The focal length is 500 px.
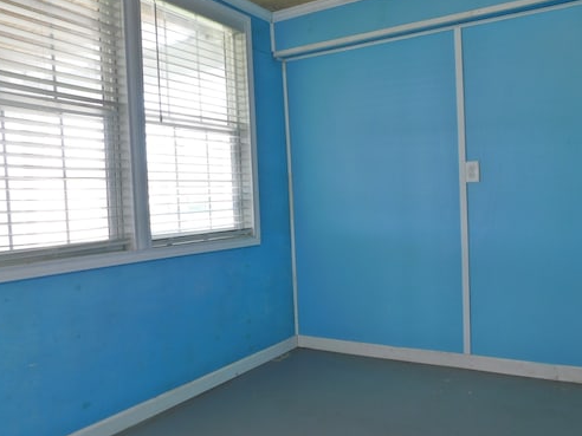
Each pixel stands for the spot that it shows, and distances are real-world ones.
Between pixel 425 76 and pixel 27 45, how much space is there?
2.43 meters

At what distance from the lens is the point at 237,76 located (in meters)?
3.68

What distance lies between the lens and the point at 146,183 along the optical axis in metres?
2.92

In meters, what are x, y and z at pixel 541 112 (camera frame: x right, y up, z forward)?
(1.57, 0.66, 3.12)

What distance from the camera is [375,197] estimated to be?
3.75 metres

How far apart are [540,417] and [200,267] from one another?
85.0 inches

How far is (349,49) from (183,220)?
5.87ft

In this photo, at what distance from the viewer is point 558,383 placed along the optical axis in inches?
121

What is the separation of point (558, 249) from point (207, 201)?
2.28 m

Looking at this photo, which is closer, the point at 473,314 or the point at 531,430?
the point at 531,430

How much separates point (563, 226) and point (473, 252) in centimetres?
57

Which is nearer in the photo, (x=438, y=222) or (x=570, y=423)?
(x=570, y=423)

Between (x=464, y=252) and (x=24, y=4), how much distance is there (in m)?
2.89

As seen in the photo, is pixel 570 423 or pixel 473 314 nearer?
pixel 570 423

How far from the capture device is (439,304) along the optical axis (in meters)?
3.52

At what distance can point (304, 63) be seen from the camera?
4000 mm

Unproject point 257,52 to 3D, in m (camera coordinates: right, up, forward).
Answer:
(-0.25, 1.25, 3.84)

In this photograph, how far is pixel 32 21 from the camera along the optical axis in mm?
2419

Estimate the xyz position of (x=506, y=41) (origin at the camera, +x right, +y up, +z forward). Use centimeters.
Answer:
(138, 113, 320)

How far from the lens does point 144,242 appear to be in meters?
2.90

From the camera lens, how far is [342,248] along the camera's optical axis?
3918 millimetres
